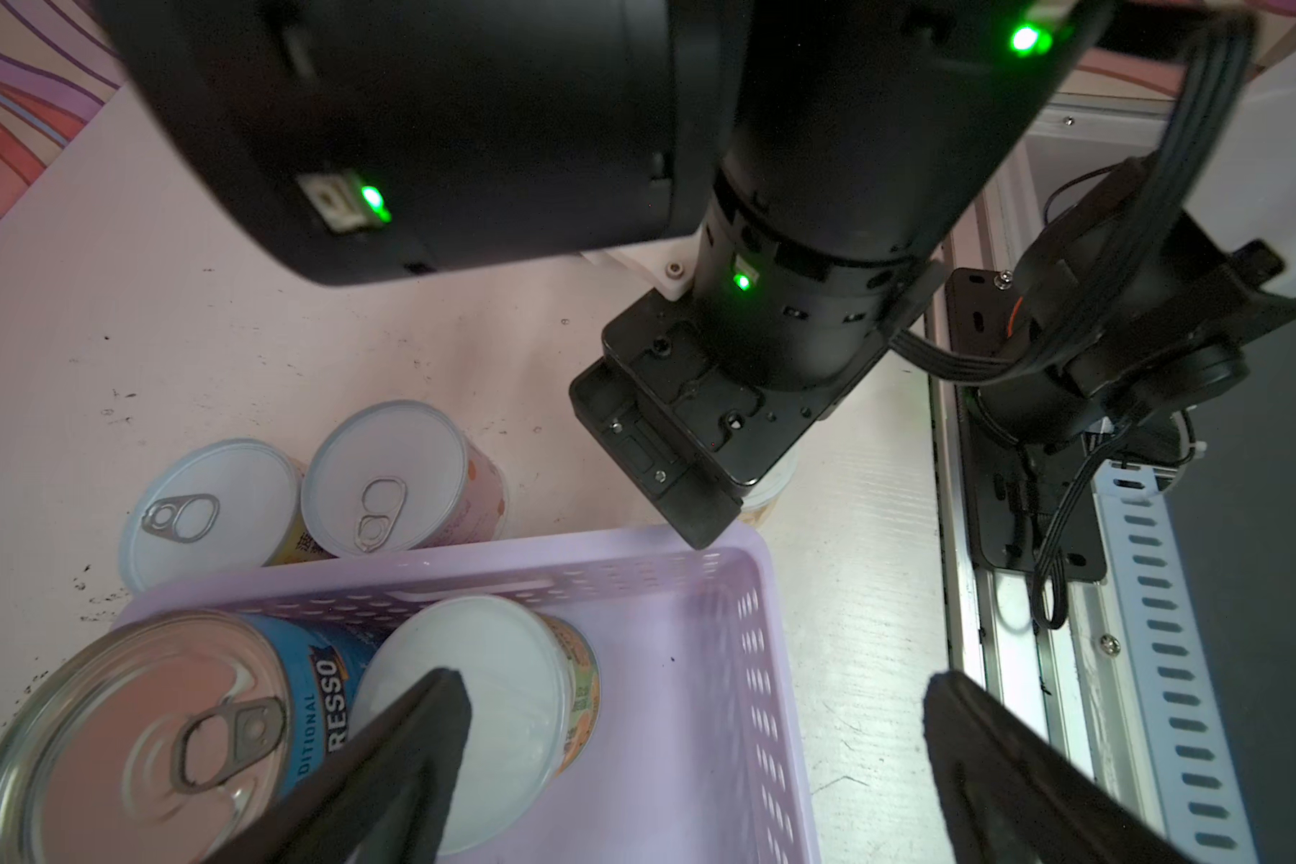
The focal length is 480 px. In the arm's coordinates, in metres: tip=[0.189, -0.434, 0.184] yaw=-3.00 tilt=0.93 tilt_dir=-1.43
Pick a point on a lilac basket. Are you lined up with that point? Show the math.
Lilac basket: at (684, 787)
Where the gripper would land if lowered straight down: (694, 688)
Error right in the picture ≈ -0.006 m
Error up in the picture ≈ -0.040 m
Picture right, in the arm's axes = (cos(yaw), sin(yaw)) = (cos(-3.00), sin(-3.00)) = (-0.990, -0.141)
Picture up, in the arm's axes = (-sin(yaw), cos(yaw)) = (0.141, -0.990)
Move = error right · picture right + error up · picture up = -0.006 · (-0.990, -0.141) + (-0.040) · (0.141, -0.990) = (0.000, 0.040) m
Goal = tip + move = (0.189, -0.434) + (0.000, 0.040) = (0.189, -0.394) m
Distance to move = √(0.000² + 0.040²) = 0.040 m
Lined up (within 0.02 m)? 0.040 ≥ 0.02, so no
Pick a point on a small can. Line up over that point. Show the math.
Small can: at (400, 487)
Where the gripper would land if lowered straight down: (694, 688)
Error right in the picture ≈ -0.138 m
Error up in the picture ≈ 0.080 m
Picture right, in the arm's axes = (cos(yaw), sin(yaw)) = (cos(-3.00), sin(-3.00)) = (-0.990, -0.141)
Picture up, in the arm's axes = (-sin(yaw), cos(yaw)) = (0.141, -0.990)
Move = error right · picture right + error up · picture up = -0.138 · (-0.990, -0.141) + 0.080 · (0.141, -0.990) = (0.148, -0.060) m
Goal = tip + move = (0.189, -0.434) + (0.148, -0.060) = (0.337, -0.494) m
Distance to move = √(0.148² + (-0.060)²) = 0.160 m
Already lined up (within 0.02 m)? 0.160 ≥ 0.02, so no
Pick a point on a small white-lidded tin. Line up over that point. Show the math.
Small white-lidded tin: at (218, 517)
Where the gripper would land if lowered straight down: (694, 688)
Error right in the picture ≈ -0.219 m
Error up in the picture ≈ 0.068 m
Picture right, in the arm's axes = (cos(yaw), sin(yaw)) = (cos(-3.00), sin(-3.00)) = (-0.990, -0.141)
Picture up, in the arm's axes = (-sin(yaw), cos(yaw)) = (0.141, -0.990)
Move = error right · picture right + error up · picture up = -0.219 · (-0.990, -0.141) + 0.068 · (0.141, -0.990) = (0.226, -0.036) m
Goal = tip + move = (0.189, -0.434) + (0.226, -0.036) = (0.415, -0.470) m
Distance to move = √(0.226² + (-0.036)²) = 0.229 m
Already lined up (within 0.02 m)? 0.229 ≥ 0.02, so no
